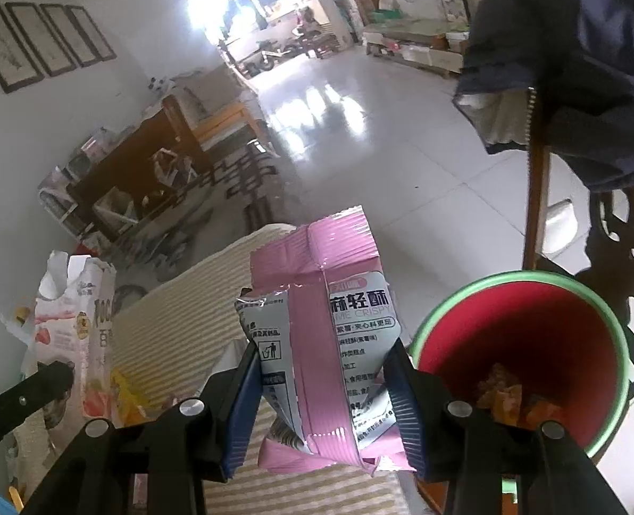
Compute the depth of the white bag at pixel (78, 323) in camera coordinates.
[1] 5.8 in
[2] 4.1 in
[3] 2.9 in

[1]

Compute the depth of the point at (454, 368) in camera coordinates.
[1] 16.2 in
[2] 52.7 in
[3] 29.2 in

[1]

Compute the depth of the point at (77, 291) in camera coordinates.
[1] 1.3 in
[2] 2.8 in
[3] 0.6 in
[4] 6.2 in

[4]

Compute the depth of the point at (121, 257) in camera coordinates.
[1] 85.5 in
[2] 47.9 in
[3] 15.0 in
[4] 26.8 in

[4]

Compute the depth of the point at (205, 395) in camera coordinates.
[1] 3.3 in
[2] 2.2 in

[1]

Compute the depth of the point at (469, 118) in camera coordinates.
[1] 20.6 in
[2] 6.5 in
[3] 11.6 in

[1]

